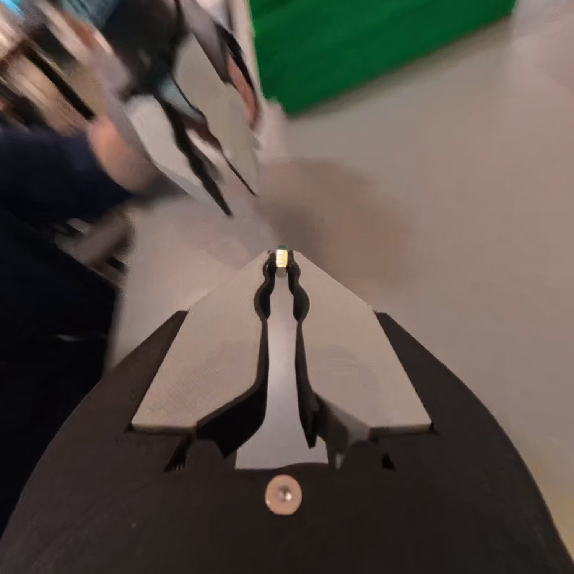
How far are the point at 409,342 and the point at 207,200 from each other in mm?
150

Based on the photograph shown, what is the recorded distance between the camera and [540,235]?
207 millimetres

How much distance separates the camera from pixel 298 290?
108 mm

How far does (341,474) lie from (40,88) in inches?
224.52

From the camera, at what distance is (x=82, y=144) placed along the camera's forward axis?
1.241 ft

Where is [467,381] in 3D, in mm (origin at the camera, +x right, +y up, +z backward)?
(106, -55, -182)

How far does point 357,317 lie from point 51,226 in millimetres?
483

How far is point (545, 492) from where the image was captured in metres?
0.150

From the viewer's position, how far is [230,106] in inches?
6.90

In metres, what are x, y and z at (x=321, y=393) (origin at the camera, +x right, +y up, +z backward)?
(0.008, -0.024, -0.071)

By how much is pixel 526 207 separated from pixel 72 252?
2.095ft

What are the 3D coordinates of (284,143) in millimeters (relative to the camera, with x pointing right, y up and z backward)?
(-3, 172, -368)

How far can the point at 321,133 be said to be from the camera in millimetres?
351

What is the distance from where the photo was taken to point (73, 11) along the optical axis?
7.20 inches

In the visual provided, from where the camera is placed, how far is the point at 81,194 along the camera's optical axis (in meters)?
0.399

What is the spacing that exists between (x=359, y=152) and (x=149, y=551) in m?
0.332

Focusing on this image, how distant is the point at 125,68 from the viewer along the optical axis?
0.197 m

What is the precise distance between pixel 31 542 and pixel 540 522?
0.265 ft
